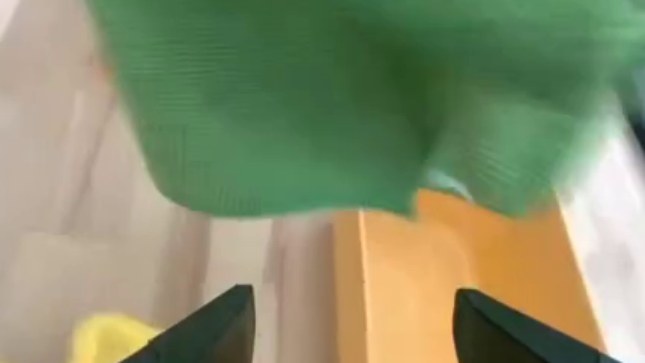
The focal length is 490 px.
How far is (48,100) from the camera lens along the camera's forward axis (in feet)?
0.933

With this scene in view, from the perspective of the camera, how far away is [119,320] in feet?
0.619

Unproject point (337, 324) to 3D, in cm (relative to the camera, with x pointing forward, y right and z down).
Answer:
(27.0, 0.8, 8.1)

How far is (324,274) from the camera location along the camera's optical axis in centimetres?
28.6

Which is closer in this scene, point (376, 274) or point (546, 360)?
point (546, 360)

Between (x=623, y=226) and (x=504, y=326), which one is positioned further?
(x=623, y=226)

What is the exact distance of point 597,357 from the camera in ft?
0.231

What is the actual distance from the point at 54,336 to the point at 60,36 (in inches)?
7.92

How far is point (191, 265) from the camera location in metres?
0.251

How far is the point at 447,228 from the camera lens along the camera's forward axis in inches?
14.22

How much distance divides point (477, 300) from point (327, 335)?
18.1 centimetres

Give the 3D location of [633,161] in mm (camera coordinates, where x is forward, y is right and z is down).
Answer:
(602, 382, -23)

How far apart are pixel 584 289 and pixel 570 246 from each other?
0.029 meters

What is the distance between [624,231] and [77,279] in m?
0.512

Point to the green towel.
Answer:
(354,82)

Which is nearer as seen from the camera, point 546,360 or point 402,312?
point 546,360

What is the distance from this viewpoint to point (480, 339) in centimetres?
8.9

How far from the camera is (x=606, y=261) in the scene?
45.6cm
